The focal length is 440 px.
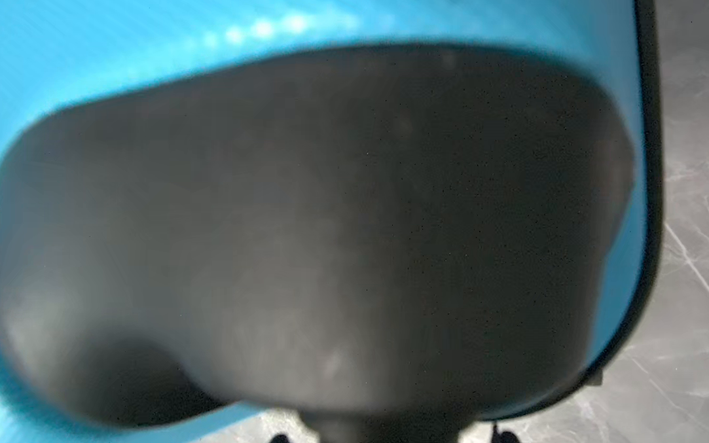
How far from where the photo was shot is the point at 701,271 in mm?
234

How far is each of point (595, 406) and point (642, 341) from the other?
0.148 ft

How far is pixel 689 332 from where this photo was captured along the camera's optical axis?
0.236 m

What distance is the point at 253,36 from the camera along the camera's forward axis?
0.157 feet

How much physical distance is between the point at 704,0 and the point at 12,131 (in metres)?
0.312

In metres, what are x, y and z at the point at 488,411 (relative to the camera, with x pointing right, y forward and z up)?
(0.017, 0.057, -0.023)

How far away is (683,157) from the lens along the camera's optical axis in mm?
236

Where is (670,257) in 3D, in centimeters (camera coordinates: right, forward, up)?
(17.9, 24.0, -1.9)

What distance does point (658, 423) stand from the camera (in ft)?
0.797

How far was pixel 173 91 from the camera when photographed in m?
0.052

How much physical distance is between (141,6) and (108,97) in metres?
0.011

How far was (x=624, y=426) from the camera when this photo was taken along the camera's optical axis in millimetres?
249

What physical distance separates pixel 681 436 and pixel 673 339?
5.0cm

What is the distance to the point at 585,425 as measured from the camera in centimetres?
25.8

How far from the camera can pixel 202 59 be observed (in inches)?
1.97

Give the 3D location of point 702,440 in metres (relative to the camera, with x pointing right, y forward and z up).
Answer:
(0.191, 0.235, -0.113)
